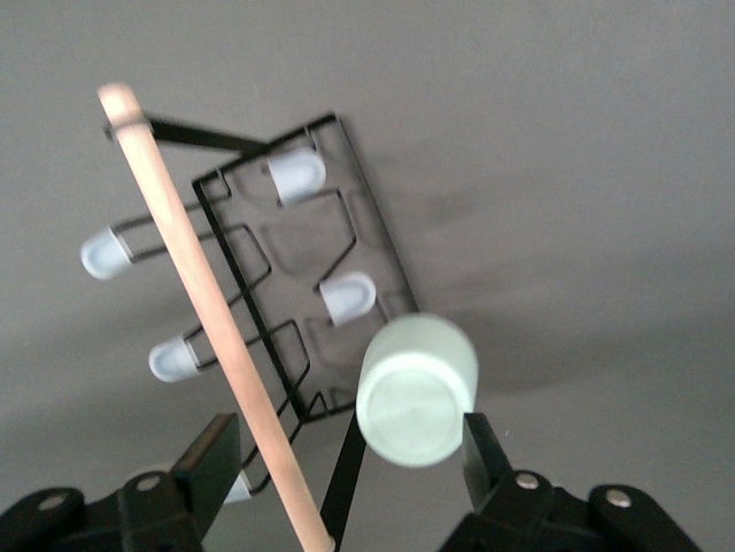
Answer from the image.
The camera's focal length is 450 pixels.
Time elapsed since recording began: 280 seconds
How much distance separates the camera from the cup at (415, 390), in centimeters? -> 21.1 cm
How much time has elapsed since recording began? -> 280 seconds have elapsed since recording began.
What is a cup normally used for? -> A cup is normally used for holding drinks.
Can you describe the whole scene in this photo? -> A black wire rack with white-tipped prongs sits on a plain grey surface, with a light wooden stick lying across it. A pale green cup is beside the rack, near the black gripper fingers at the bottom of the view.
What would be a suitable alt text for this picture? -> A robot gripper approaches a pale green cup beside a black wire rack and a wooden stick.
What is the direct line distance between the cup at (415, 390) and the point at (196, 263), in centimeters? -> 11.5 cm
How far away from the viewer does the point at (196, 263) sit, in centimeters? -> 19.4 cm
